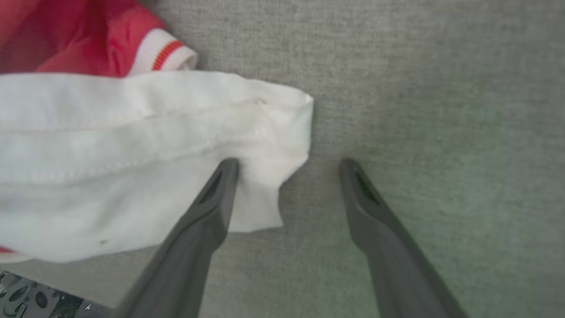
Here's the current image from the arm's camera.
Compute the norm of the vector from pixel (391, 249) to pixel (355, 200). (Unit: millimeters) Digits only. 18
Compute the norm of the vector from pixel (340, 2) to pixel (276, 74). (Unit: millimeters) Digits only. 37
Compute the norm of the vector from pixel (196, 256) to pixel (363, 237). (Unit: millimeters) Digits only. 48
